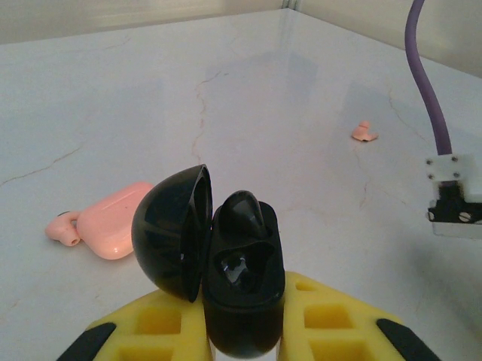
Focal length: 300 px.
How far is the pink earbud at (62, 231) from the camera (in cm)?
20.0
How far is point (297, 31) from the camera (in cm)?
61.9
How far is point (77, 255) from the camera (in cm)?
19.0
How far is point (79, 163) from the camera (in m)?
0.253
